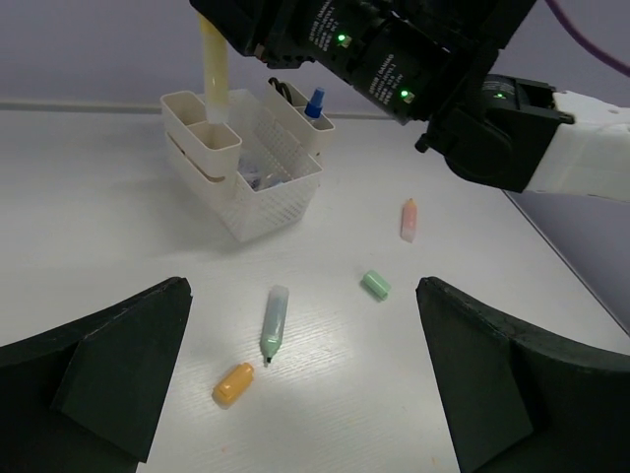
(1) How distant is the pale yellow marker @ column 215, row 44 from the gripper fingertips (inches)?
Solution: 10.5 inches.
